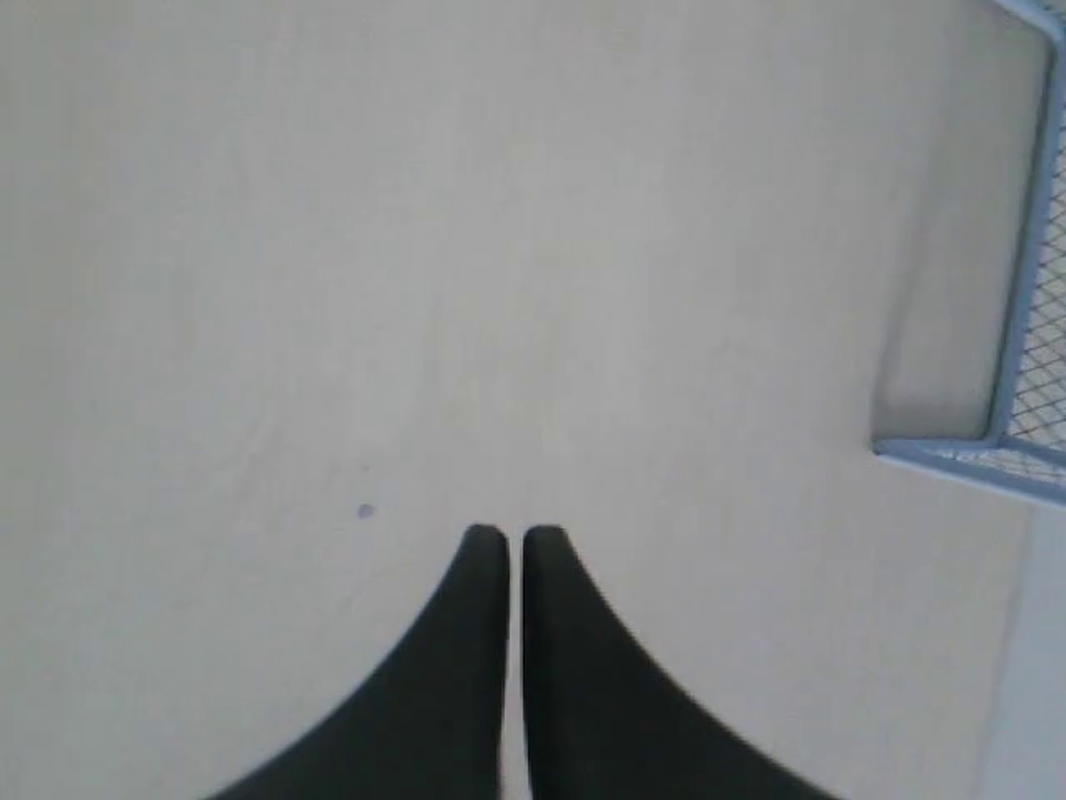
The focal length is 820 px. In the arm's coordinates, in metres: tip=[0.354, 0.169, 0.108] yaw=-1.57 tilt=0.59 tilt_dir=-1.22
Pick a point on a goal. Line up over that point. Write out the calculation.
Goal: at (1040, 385)
Where the gripper would land: (289, 425)
Gap right in the picture: about 0.348 m
Gap up in the picture: about -0.016 m, after correcting for the viewing angle (in raw pixels, the point is above the landing spot)
Picture right, in the arm's axes = (cos(yaw), sin(yaw)) = (cos(-1.57), sin(-1.57)) = (0.001, -1.000)
Picture up, in the arm's axes = (-sin(yaw), cos(yaw)) = (1.000, 0.001)
Move = gap right * picture right + gap up * picture up = 0.348 * (0.001, -1.000) + (-0.016) * (1.000, 0.001) = (-0.016, -0.348) m
New position = tip + move = (0.354, 0.169) + (-0.016, -0.348) = (0.338, -0.179) m
Length of the move = sqrt((-0.016)^2 + (-0.348)^2) = 0.348 m
Lined up before the move (within 0.02 m)? 0.348 >= 0.02, so no
